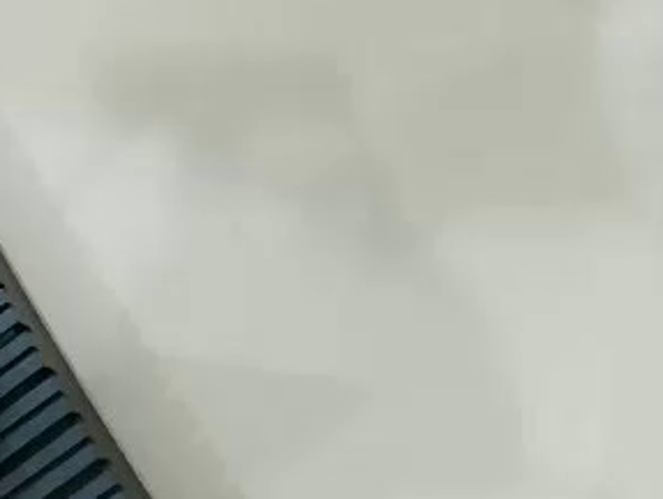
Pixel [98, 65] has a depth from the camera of 28 centimetres.
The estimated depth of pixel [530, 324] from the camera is 25 centimetres.
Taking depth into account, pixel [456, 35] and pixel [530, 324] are 10 centimetres apart.
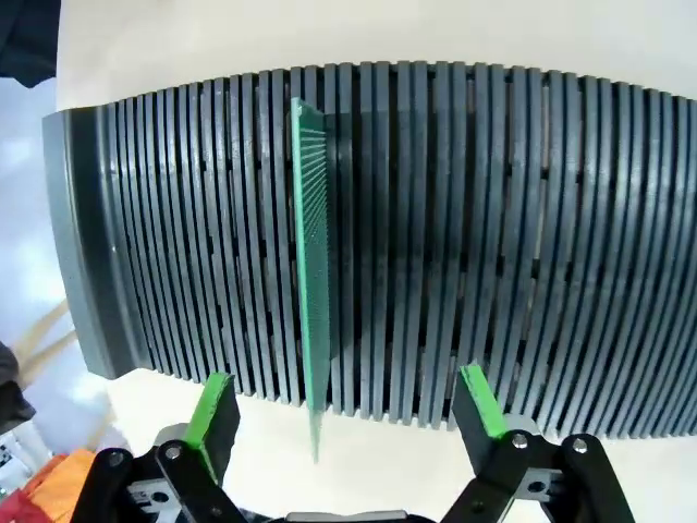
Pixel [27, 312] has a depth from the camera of 198 centimetres.
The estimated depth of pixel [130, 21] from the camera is 19 centimetres.
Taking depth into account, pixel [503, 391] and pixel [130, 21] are 31 centimetres apart.
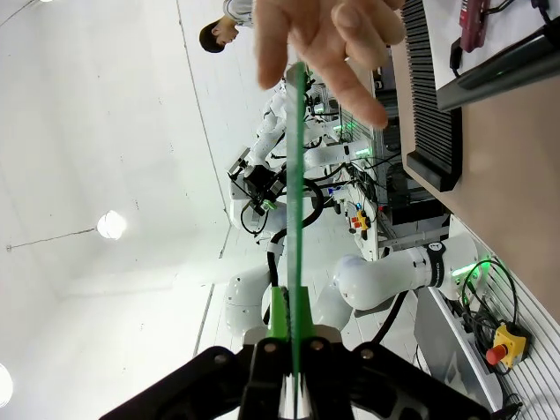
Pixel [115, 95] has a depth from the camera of 433 centimetres.
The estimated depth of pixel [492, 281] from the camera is 67 centimetres.
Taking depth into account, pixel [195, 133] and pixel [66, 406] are 413 centimetres apart.
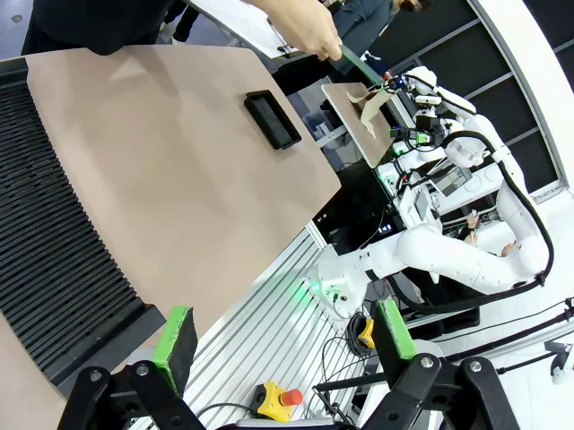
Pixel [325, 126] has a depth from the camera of 218 centimetres.
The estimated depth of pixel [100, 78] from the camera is 52 centimetres.
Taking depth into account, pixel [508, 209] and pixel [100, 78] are 104 centimetres apart.
